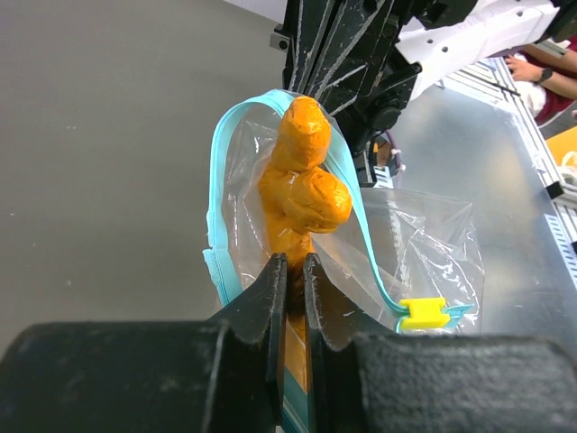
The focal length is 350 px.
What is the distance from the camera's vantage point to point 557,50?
55.78 inches

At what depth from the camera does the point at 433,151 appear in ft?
2.020

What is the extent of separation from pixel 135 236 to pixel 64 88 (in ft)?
0.641

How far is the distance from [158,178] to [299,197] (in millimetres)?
289

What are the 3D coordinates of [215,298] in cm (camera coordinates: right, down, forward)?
(-7.6, 7.8, 34.0)

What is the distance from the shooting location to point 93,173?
350 millimetres

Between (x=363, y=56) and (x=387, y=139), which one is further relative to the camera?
(x=387, y=139)

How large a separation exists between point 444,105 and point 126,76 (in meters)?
0.591

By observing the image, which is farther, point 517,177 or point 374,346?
point 517,177

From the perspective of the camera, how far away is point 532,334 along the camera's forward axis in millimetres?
488

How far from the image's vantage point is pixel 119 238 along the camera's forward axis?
330 millimetres

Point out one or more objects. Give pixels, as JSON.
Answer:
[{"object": "yellow slider", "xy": [423, 312]}]

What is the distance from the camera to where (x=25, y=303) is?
0.276m

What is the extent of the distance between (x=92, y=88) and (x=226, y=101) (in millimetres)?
160

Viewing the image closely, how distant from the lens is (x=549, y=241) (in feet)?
2.041

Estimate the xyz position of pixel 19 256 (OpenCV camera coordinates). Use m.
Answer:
(-0.228, 0.033, 0.290)

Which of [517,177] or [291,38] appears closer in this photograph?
[291,38]

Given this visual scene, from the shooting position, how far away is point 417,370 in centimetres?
3.1
